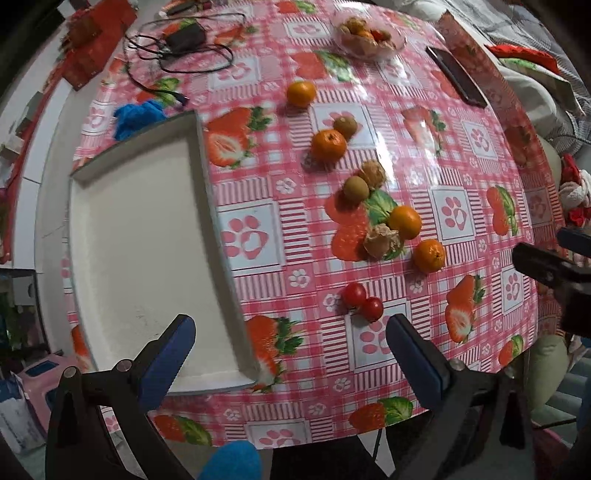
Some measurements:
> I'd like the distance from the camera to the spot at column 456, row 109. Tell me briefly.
24.8 centimeters from the camera.
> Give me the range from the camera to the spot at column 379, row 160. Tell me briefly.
About 23.5 centimeters from the camera.
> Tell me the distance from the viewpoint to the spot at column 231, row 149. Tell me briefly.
I'd estimate 23.4 centimeters.
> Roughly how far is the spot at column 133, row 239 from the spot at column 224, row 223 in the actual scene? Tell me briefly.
roughly 11.6 centimeters
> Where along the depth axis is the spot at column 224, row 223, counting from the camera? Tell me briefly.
It's about 22.7 centimeters away.
